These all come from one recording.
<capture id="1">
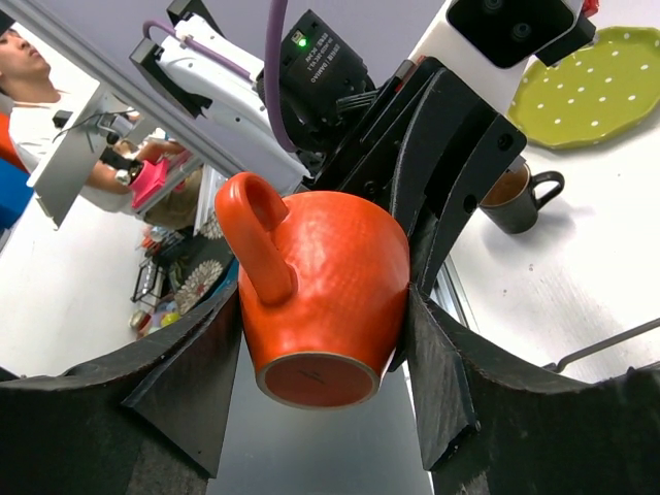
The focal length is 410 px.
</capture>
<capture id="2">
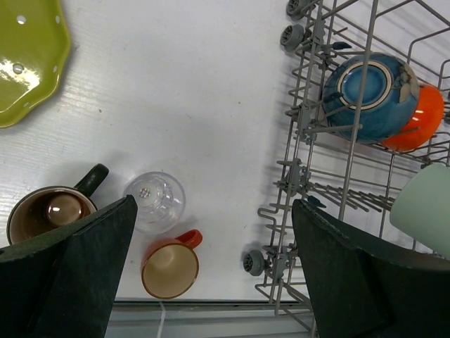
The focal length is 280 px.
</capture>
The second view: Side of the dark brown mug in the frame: left.
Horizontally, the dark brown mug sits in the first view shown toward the right.
